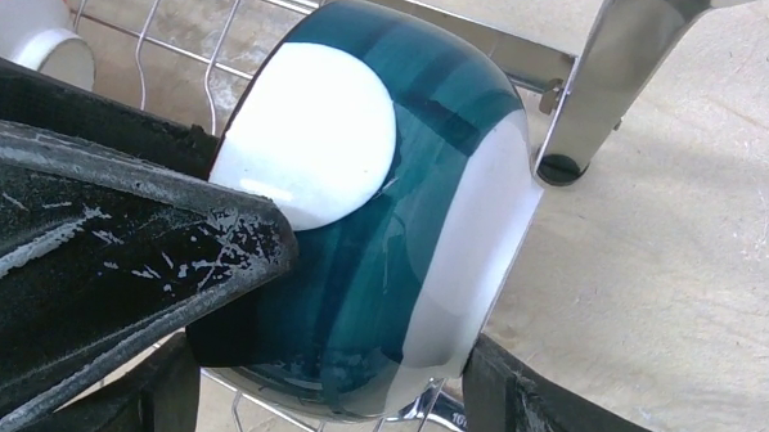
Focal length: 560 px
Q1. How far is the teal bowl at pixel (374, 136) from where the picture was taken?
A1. 4.3 inches

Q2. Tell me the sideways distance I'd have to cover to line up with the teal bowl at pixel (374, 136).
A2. right: 0.3 inches

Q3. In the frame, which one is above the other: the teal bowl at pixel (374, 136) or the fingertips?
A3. the teal bowl at pixel (374, 136)

